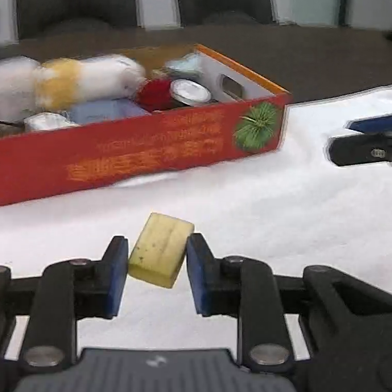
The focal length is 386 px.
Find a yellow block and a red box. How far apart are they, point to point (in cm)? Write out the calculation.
Yellow block: pixel (161, 249), depth ≈ 13.8 cm
Red box: pixel (120, 148), depth ≈ 34.3 cm
Offset across the image ≈ 5.2 cm
Depth offset = 34.3 − 13.8 = 20.5 cm
Distance = √(offset across the image² + depth offset²) = √(5.2² + 20.5²) = 21.1 cm
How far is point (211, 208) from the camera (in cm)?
33.4
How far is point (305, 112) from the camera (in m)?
0.508
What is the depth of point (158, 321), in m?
0.233
